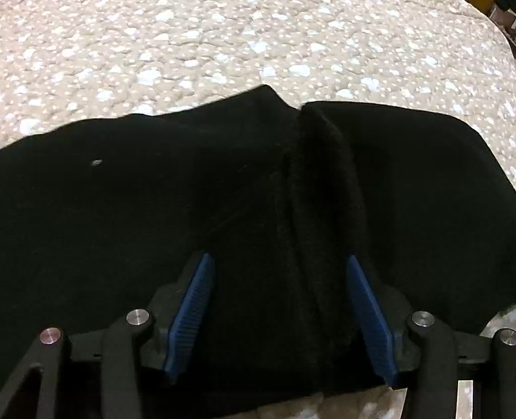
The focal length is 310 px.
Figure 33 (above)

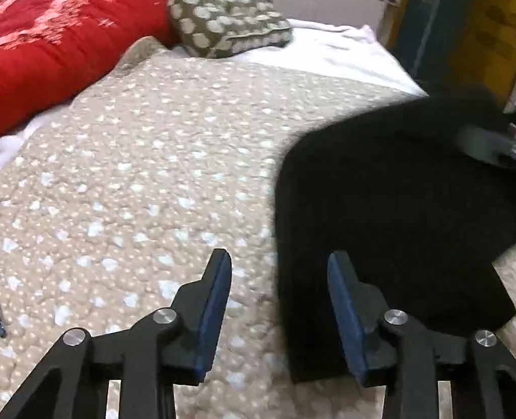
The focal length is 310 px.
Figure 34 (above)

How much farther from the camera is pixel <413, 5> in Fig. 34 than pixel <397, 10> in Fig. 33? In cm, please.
198.5
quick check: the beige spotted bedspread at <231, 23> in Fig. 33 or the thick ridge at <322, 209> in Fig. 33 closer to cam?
thick ridge
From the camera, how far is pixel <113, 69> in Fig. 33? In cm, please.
20.1
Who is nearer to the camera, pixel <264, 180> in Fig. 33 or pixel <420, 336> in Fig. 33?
pixel <420, 336> in Fig. 33
